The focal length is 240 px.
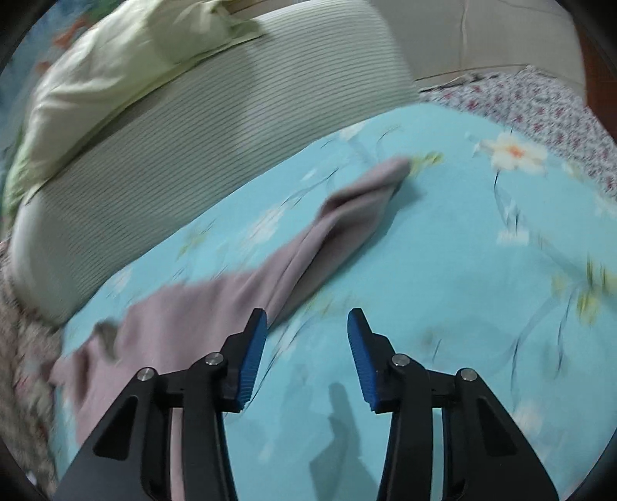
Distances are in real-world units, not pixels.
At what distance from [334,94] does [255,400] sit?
1.624ft

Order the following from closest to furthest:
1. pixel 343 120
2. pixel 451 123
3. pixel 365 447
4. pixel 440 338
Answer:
1. pixel 365 447
2. pixel 440 338
3. pixel 451 123
4. pixel 343 120

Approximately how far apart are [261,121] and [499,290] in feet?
1.420

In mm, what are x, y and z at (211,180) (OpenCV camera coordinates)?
(-179, -140, 405)

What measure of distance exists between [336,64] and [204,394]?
20.36 inches

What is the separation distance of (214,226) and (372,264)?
268 mm

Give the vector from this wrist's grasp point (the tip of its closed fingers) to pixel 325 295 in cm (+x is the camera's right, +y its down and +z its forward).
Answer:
(1.6, 0.1, 8.4)

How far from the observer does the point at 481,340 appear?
0.126 metres

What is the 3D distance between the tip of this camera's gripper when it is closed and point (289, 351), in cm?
8.2

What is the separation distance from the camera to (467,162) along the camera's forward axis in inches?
9.13

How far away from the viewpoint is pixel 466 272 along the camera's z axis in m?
0.161

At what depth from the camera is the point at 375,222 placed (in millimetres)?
225

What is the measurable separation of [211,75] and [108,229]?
1.238 feet

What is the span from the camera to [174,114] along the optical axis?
32.9 centimetres

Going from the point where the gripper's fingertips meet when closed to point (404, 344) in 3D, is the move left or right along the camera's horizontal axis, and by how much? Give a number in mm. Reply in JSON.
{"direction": "right", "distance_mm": 70}

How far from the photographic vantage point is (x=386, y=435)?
0.117m

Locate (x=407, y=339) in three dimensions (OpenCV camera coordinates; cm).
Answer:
(7.4, 6.3, 15.6)

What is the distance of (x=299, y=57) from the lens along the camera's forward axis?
0.334 meters

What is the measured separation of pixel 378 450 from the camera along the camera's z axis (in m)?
0.112

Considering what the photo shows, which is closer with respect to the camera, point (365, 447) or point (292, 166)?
point (365, 447)

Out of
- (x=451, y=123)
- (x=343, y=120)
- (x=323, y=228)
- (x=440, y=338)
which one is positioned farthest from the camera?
(x=343, y=120)

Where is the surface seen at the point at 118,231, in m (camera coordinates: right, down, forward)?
(-0.403, -0.050, 0.385)

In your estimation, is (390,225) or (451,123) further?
(451,123)

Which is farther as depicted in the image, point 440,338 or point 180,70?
point 180,70

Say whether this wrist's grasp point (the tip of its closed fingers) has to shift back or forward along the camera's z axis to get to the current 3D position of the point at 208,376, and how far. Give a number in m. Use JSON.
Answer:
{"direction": "back", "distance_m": 0.061}

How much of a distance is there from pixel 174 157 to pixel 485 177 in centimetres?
49.0

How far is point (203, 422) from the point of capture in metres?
0.050
